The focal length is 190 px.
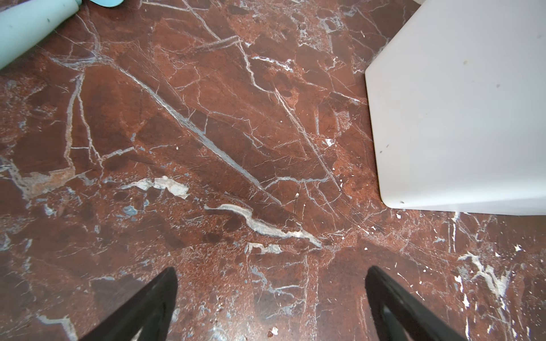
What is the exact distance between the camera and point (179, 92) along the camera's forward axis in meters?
0.20

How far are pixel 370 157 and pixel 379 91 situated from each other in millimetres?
84

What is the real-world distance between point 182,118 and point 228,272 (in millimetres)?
149

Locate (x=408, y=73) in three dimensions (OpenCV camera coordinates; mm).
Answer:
(153, -101, 214)

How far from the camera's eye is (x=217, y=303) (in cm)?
16.7

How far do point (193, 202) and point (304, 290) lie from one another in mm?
135

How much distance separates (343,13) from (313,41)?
91 millimetres

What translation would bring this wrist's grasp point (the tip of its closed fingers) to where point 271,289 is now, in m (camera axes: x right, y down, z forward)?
(0.001, 0.055, 0.087)

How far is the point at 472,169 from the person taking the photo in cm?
15.1

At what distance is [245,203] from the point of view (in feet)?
0.64

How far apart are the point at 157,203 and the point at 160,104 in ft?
0.31

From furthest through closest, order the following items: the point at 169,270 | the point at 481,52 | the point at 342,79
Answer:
1. the point at 342,79
2. the point at 481,52
3. the point at 169,270

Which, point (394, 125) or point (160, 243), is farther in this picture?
point (394, 125)

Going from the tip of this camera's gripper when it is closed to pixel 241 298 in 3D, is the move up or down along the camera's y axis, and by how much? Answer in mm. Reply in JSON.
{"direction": "down", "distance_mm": 58}

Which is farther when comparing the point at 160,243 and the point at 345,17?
the point at 345,17

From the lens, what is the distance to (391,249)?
8.90 inches

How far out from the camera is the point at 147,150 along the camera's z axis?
18.2 cm

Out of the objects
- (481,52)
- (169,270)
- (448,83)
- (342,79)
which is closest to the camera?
(169,270)

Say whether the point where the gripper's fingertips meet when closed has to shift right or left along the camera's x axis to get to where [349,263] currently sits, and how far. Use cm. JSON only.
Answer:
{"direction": "right", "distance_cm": 8.5}

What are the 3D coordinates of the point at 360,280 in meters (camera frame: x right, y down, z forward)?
(0.095, 0.111, 0.206)

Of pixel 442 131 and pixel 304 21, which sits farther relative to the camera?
pixel 304 21

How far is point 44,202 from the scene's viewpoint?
0.500ft

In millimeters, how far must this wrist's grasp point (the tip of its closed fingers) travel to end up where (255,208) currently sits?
104

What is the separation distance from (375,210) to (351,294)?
3.68 inches

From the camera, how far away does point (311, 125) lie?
240 mm

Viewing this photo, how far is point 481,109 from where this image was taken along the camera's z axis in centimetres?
14.8

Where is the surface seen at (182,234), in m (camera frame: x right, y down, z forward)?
(-0.080, 0.055, 0.172)
